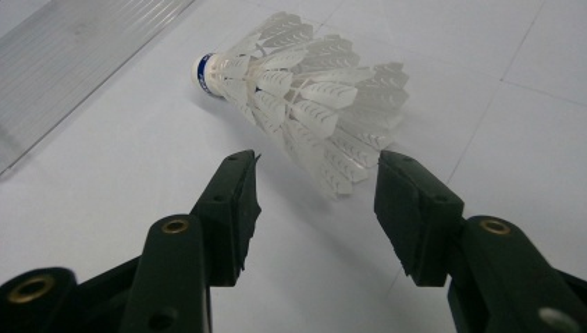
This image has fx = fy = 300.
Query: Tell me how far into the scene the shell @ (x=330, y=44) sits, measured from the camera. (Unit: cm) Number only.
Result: Shell not visible
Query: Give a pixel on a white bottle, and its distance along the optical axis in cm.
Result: No white bottle visible
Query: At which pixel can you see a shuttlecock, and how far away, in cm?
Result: (x=305, y=91), 12.7 cm
